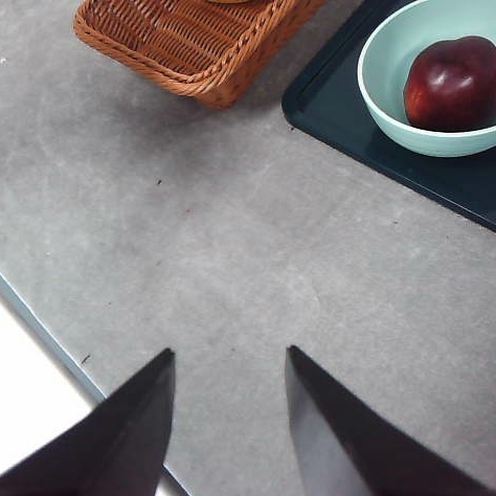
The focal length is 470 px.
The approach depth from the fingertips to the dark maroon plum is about 21 centimetres.
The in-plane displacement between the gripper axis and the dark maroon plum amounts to 14 centimetres right and 6 centimetres up.
